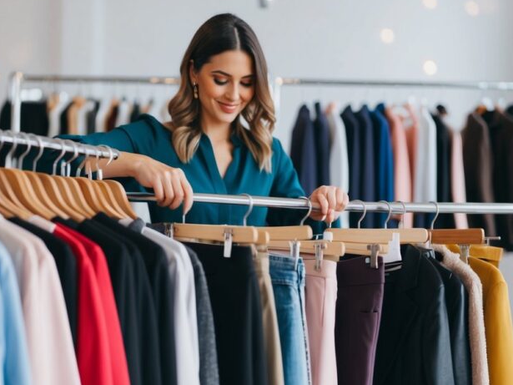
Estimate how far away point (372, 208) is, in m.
1.53
